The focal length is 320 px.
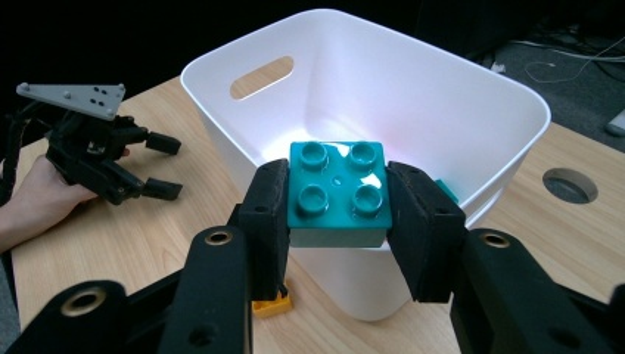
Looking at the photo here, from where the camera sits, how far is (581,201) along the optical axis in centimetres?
34.6

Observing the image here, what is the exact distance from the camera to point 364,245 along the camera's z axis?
0.354 ft

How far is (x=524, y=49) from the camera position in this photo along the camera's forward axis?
1.676 m

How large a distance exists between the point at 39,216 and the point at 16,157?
78mm

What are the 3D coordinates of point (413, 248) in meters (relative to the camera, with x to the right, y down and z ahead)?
(0.027, 0.018, 0.083)

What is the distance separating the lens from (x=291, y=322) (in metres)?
0.280

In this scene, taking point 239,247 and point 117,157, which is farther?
point 117,157

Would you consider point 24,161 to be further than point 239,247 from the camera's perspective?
Yes

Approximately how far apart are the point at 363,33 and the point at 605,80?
68.78 inches

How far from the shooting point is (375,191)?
99mm

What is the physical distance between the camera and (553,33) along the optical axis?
174.3cm

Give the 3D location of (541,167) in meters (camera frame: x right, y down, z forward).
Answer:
(0.262, -0.012, 0.360)

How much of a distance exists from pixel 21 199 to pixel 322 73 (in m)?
0.357

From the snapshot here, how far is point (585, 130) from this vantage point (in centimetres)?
126.9

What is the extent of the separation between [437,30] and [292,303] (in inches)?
65.54

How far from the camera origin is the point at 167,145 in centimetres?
41.8

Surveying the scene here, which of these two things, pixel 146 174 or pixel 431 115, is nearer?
pixel 431 115
